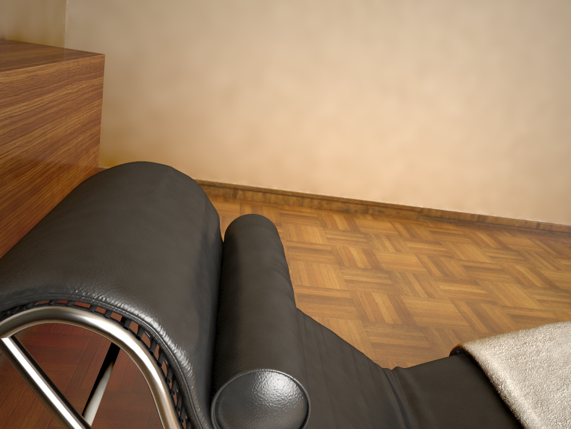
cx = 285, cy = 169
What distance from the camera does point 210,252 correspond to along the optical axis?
90 cm

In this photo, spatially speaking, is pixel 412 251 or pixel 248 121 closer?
pixel 412 251

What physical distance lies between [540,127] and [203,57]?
2363mm

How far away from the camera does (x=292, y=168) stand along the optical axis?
3.37 metres

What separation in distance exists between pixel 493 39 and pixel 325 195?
4.97 feet

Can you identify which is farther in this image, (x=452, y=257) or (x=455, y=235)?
(x=455, y=235)

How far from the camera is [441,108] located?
334 cm

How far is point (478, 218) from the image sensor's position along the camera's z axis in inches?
141

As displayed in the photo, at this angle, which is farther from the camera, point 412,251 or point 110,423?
point 412,251

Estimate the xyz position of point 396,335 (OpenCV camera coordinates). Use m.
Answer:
(0.46, 0.68, 2.04)

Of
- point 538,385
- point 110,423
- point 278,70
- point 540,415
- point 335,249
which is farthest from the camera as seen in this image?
point 278,70

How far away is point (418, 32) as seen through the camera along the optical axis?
3.19 metres

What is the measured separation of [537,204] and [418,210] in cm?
90

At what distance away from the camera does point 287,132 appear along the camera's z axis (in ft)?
10.8

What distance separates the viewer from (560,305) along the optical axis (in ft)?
8.40

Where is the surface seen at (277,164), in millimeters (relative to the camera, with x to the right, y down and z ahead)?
(-55, -38, 3349)

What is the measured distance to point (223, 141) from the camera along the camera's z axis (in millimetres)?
3272

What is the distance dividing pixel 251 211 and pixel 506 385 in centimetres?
220

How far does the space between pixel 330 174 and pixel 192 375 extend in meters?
2.83

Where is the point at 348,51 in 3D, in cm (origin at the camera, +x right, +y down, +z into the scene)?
(41, -77, 319)

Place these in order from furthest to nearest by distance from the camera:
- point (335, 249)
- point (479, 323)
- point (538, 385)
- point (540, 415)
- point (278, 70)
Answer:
point (278, 70) > point (335, 249) > point (479, 323) > point (538, 385) > point (540, 415)

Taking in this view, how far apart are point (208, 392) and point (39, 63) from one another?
133 cm

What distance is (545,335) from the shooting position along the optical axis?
1.26 m
